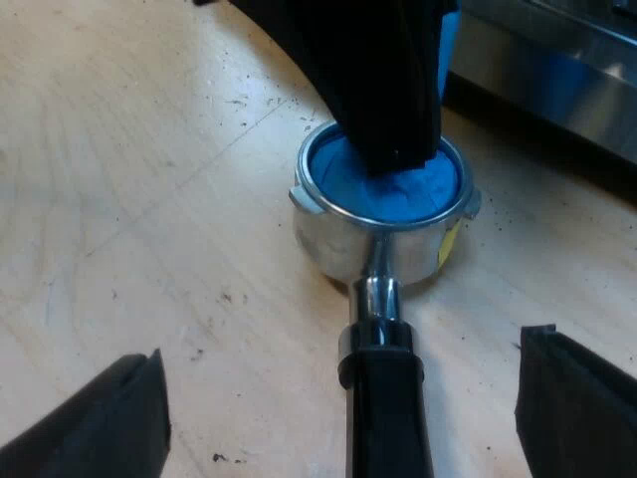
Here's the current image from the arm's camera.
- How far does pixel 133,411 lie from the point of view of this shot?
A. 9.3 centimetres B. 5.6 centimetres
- A. 9.3 centimetres
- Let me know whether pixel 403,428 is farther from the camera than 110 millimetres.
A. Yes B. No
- A. Yes
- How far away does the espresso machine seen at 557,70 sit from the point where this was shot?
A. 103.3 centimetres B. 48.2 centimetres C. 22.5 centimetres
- C. 22.5 centimetres
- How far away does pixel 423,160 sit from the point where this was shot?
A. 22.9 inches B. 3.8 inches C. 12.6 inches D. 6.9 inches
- D. 6.9 inches
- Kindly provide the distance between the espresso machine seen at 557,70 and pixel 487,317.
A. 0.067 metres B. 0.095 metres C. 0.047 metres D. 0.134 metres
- B. 0.095 metres
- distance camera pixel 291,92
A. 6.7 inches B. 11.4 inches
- B. 11.4 inches
